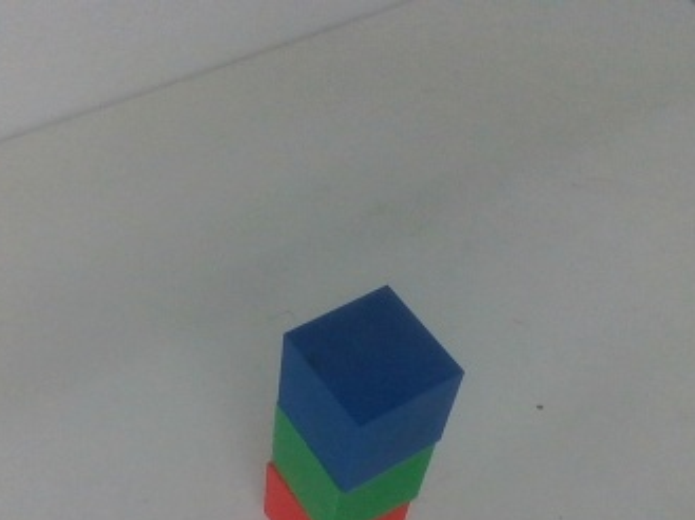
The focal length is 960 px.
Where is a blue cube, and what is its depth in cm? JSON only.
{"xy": [372, 377], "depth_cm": 35.2}
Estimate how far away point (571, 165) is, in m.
0.692
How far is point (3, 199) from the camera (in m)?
0.632
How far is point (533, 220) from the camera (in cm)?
65.5
